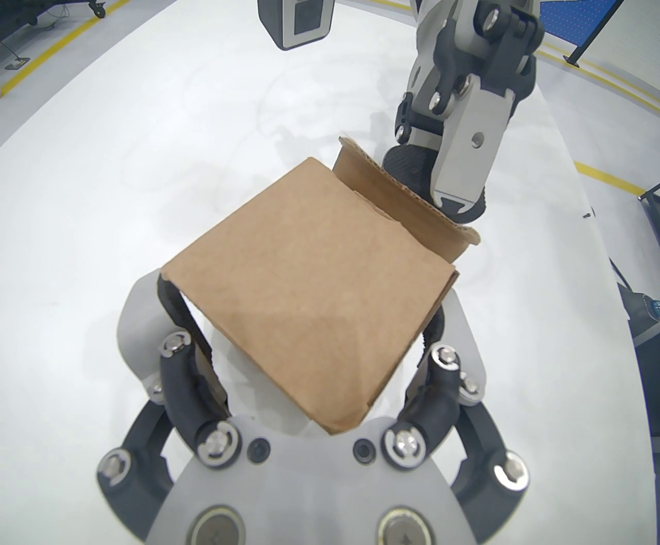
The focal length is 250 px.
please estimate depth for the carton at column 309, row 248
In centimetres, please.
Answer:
around 9.6 cm
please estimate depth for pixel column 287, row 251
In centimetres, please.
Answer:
around 9.4 cm
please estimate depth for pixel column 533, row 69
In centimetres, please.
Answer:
around 10.1 cm
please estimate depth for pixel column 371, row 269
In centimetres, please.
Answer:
around 9.8 cm
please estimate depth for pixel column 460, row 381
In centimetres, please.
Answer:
around 7.8 cm
